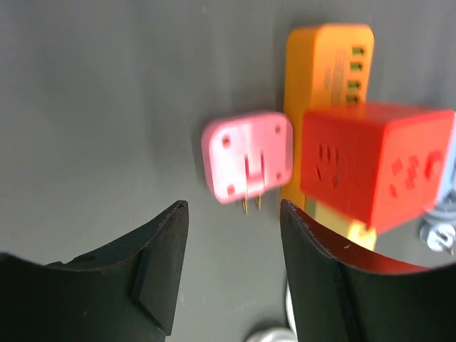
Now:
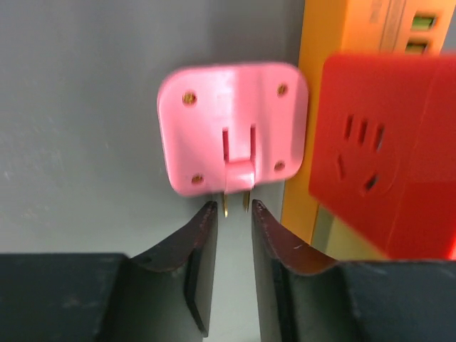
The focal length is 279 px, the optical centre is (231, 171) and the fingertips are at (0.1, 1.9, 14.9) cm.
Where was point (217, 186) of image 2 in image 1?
[242, 193]
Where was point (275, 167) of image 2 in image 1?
[276, 177]
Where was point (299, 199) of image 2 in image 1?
[292, 193]
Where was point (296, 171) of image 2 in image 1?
[289, 177]
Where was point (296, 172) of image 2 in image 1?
[289, 178]
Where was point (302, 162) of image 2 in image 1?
[292, 172]
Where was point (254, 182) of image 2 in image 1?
[265, 185]
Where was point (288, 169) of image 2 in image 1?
[284, 177]
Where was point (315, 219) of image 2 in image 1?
[305, 204]
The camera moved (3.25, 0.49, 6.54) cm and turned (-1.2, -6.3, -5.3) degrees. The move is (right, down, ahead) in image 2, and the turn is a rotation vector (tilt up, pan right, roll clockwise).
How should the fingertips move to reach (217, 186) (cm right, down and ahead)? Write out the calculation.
Match in image 1: (242, 193)
Lens distortion: small
With the camera's turn undone = (242, 193) rotated by (1.2, 6.3, 5.3) degrees = (271, 190)
Disparity in x = 271 - 217 = 54 px
Pixels from centre = 271 - 231 = 40 px
Depth = (focal length · move right - pixels from centre · move ahead) / disparity = (279 · 3.25 - 40 · 6.54) / 54 = (906.75 - 261.6) / 54 = 645.15 / 54 = 11.9 cm
Right of the camera = (x - centre x) · depth / focal length = (217 - 231) · 11.9 / 279 = -0.6 cm
Down from the camera = (y - centre y) · depth / focal length = (186 - 171) · 11.9 / 279 = 0.6 cm
Offset = (right, down, depth) - fingertips = (-0.6, 0.6, 11.9) - (0.1, 1.9, 14.9) = (-0.7, -1.3, -3.0) cm
Is that point where the fingertips would close? no
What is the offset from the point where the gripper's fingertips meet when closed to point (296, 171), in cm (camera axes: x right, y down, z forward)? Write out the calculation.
Match in image 1: (289, 177)
Lens distortion: small
With the camera's turn undone = (289, 177) rotated by (1.2, 6.3, 5.3) degrees = (321, 178)
Disparity in x = 321 - 296 = 25 px
Pixels from centre = 321 - 231 = 90 px
Depth = (focal length · move right - pixels from centre · move ahead) / disparity = (279 · 3.25 - 90 · 6.54) / 25 = (906.75 - 588.6) / 25 = 318.15 / 25 = 12.7 cm
Right of the camera = (x - centre x) · depth / focal length = (296 - 231) · 12.7 / 279 = 3.0 cm
Down from the camera = (y - centre y) · depth / focal length = (171 - 171) · 12.7 / 279 = 0.0 cm
Offset = (right, down, depth) - fingertips = (3.0, 0.0, 12.7) - (0.1, 1.9, 14.9) = (2.9, -1.9, -2.2) cm
Is that point where the fingertips would close? no
